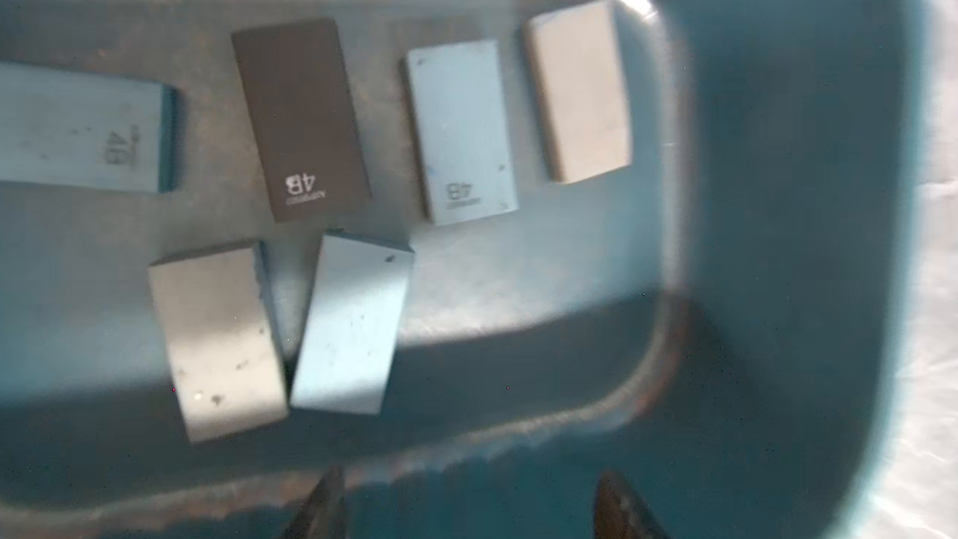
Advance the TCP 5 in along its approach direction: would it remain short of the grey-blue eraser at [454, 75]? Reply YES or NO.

NO

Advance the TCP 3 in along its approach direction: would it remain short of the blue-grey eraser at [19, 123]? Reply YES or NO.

NO

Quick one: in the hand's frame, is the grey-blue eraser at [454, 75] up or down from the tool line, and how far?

Up: 2.4 in

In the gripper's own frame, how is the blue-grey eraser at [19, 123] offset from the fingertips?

Left: 3.9 in, up: 2.3 in, forward: 1.6 in

